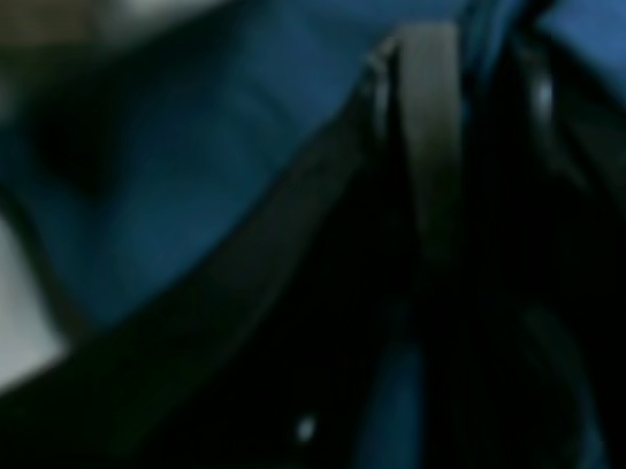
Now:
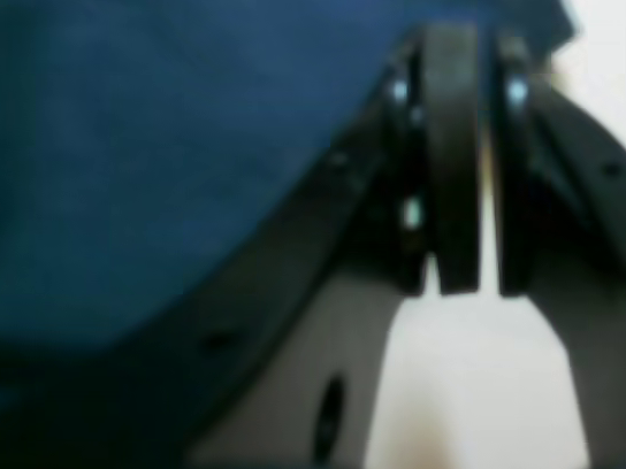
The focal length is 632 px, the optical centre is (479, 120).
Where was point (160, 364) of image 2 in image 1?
on the gripper
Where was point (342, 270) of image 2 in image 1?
on the gripper
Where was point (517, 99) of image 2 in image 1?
on the gripper
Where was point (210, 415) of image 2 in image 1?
on the gripper
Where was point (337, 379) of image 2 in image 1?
on the gripper
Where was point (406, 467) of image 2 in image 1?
out of view
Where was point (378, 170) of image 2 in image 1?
on the gripper
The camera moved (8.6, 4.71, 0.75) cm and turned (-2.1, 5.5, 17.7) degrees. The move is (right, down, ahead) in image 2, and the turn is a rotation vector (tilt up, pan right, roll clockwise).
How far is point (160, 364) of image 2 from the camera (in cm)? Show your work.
In image 1: it moves with the camera, so can't triangulate
Depth by eye ≈ 5.4 cm
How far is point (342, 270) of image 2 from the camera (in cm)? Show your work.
In image 1: it moves with the camera, so can't triangulate
Depth by eye ≈ 7.2 cm
